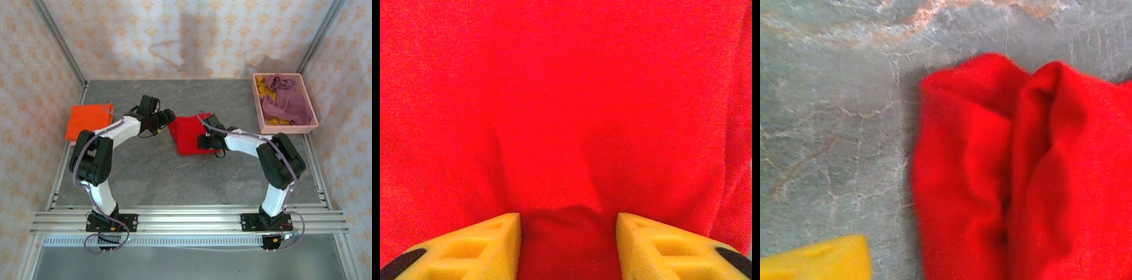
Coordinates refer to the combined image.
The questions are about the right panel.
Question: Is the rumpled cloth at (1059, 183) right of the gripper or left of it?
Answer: That's right.

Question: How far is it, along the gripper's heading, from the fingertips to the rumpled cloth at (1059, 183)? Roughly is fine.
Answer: 5 centimeters more.

